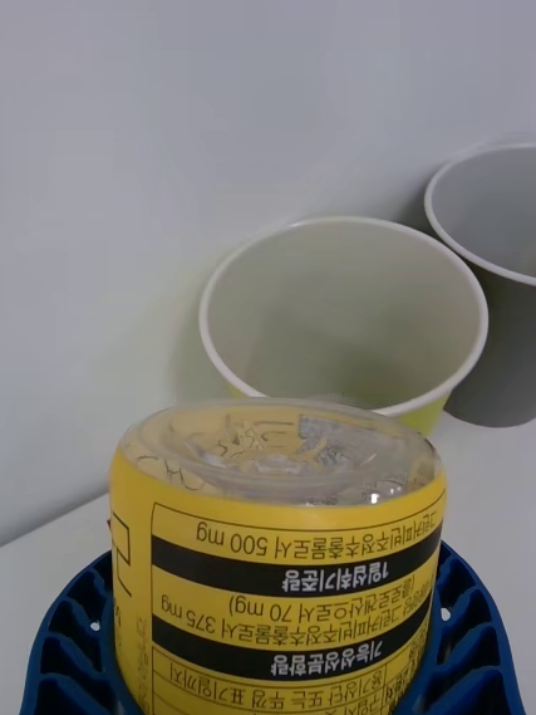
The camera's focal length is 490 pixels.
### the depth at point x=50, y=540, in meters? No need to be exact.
About 0.51 meters

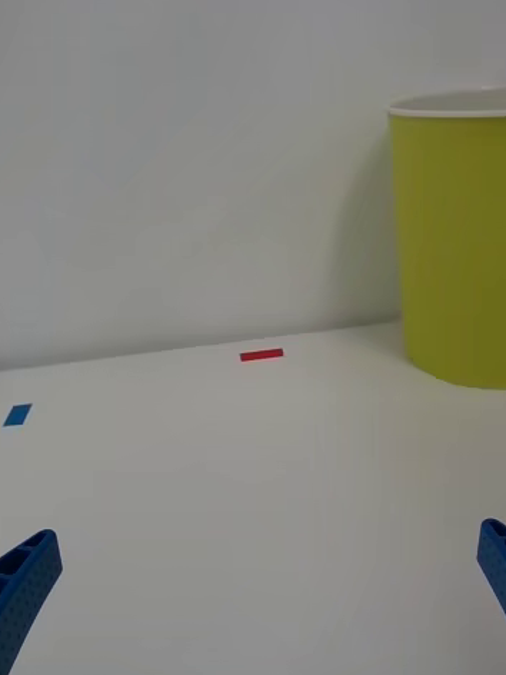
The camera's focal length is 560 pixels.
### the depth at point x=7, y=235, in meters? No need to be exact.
About 0.58 meters

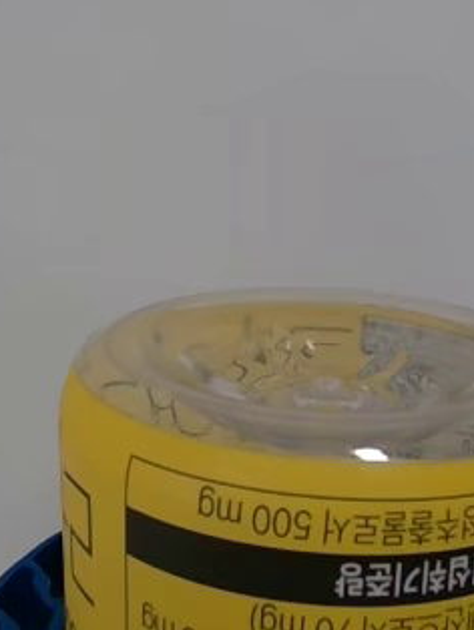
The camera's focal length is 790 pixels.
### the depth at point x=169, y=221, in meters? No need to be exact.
About 0.29 meters

